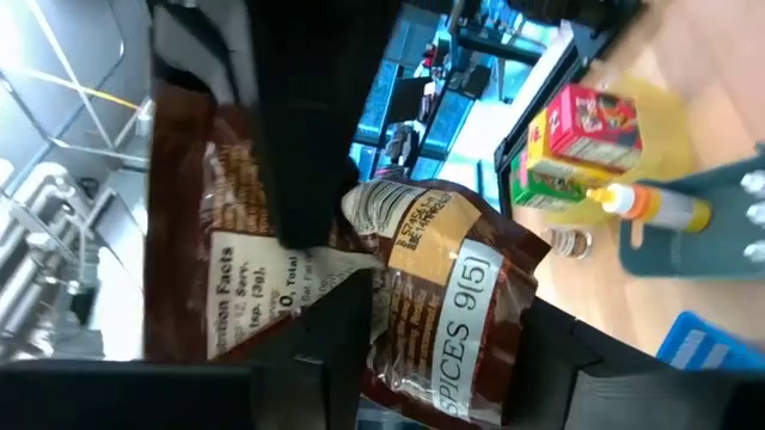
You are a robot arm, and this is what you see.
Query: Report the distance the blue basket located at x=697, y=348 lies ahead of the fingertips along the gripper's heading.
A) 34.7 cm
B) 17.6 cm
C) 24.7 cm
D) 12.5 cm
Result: B)
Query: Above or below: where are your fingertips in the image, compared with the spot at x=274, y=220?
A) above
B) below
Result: B)
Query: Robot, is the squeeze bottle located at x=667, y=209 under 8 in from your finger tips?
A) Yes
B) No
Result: B)
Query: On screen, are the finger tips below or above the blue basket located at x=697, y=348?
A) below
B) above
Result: B)
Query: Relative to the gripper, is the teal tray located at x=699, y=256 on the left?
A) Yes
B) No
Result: B)
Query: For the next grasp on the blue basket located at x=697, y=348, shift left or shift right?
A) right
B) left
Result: A)
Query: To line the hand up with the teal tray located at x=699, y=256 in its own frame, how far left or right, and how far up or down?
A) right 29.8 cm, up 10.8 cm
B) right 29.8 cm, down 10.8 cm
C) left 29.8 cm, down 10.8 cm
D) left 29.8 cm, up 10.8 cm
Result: B)
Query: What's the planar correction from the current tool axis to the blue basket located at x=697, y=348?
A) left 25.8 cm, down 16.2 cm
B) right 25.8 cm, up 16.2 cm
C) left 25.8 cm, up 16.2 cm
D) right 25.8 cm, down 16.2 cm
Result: D)
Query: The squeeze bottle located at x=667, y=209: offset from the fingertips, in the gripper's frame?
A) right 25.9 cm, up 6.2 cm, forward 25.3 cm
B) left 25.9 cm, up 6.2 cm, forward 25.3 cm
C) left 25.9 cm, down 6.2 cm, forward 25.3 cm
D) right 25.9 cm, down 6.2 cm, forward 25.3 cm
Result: D)
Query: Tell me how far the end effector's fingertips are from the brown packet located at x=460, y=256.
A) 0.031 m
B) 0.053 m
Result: A)
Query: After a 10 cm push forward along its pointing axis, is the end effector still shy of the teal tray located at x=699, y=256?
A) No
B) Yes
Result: B)
